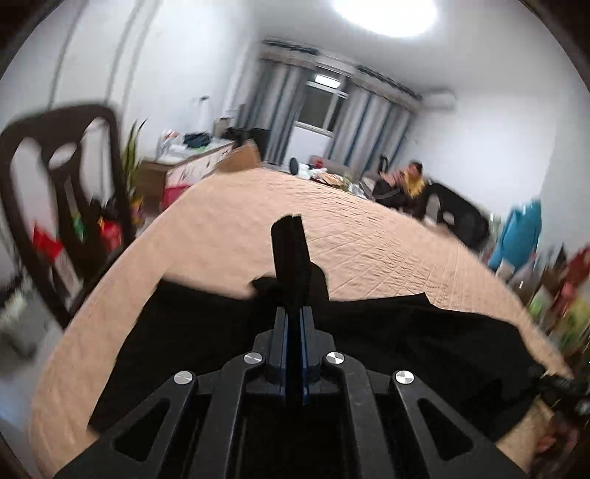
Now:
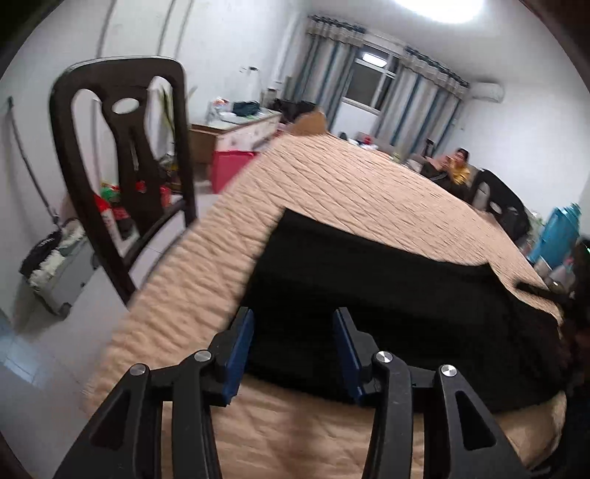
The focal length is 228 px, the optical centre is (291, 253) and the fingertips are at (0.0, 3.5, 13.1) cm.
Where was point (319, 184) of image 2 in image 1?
[229, 230]
